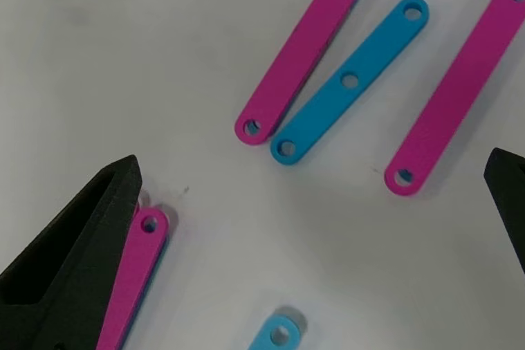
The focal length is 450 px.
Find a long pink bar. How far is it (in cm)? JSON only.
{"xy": [504, 16], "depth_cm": 22.9}
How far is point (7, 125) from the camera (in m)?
0.279
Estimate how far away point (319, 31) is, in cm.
24.5
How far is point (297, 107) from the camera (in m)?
0.251
